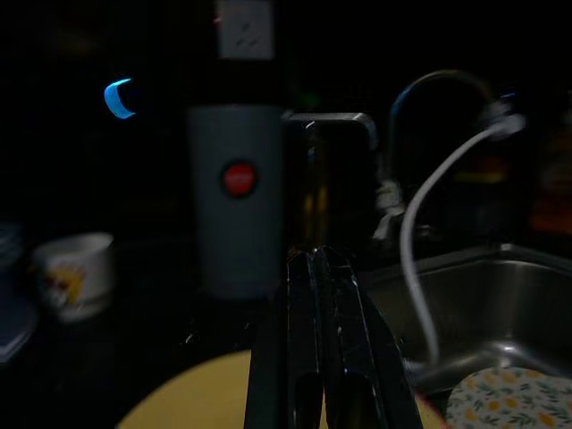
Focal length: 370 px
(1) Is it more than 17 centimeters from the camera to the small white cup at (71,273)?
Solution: yes
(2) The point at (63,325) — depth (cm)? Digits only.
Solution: 41.2
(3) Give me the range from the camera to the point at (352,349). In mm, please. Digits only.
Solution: 68
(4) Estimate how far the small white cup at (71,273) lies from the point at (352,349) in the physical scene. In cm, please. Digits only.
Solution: 41.8
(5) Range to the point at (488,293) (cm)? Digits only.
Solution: 66.4
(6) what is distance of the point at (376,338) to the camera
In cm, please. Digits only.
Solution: 7.4
